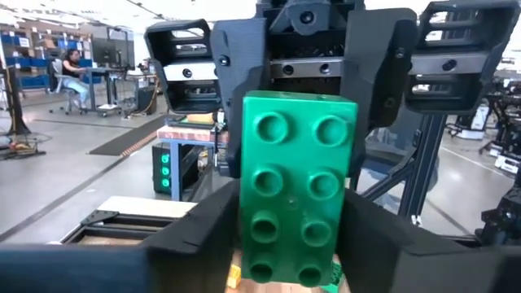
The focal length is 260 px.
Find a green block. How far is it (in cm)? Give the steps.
Pixel: (295, 207)
Endpoints: (241, 185), (344, 193)
Size in pixels = sqrt((344 - 241)^2 + (193 - 185)^2) = 103 px
Actual size ≈ 3.3 cm
Distance = focal length * actual size / size in pixels = 260 * 3.3 / 103 = 8.3 cm
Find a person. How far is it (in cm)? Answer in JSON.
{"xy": [72, 67], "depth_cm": 457.2}
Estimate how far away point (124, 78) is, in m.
4.90
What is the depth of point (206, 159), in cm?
293.9
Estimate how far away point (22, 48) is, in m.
4.25
